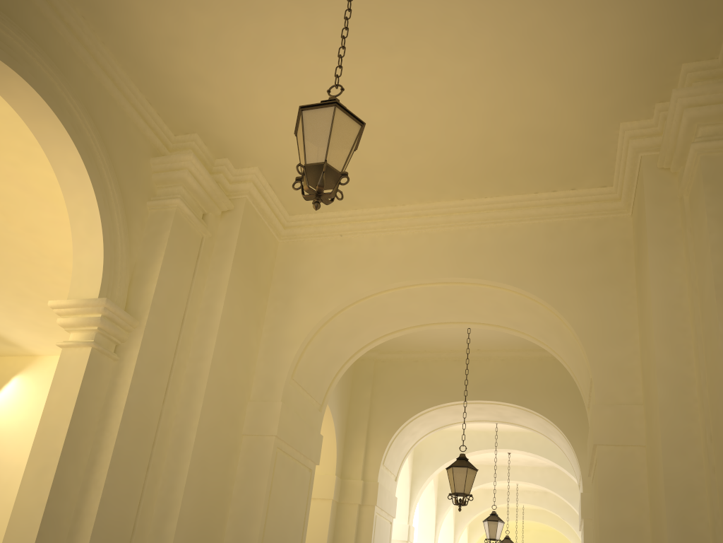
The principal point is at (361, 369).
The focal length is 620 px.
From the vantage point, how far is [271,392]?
7.63 m

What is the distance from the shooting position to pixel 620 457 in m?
6.18

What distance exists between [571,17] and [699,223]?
2057 millimetres

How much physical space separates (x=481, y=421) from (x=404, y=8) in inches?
344

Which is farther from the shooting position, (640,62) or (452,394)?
(452,394)

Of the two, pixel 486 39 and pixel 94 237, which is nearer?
pixel 486 39

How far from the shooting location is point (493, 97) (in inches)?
241

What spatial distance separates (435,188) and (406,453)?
661 cm

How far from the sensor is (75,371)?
586 centimetres

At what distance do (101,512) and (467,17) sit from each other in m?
5.46

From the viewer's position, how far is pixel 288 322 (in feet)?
26.1

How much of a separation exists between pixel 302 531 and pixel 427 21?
19.7 ft

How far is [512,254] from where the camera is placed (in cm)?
740

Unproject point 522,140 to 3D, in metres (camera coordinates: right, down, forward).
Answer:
(1.72, -2.46, 6.61)

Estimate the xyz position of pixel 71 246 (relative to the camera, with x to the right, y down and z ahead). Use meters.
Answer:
(-4.69, -2.00, 10.00)

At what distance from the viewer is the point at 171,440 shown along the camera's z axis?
21.6 feet

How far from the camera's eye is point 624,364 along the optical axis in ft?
21.4

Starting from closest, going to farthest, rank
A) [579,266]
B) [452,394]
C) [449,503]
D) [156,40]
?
[156,40]
[579,266]
[452,394]
[449,503]

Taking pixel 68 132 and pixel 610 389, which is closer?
pixel 68 132

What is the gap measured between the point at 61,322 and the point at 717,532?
6.01 meters

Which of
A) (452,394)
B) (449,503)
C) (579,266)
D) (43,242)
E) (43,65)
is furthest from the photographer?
(449,503)

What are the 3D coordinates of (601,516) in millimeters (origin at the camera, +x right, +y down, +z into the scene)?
(2336, 1423, 6025)

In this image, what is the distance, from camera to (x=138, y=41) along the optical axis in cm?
595
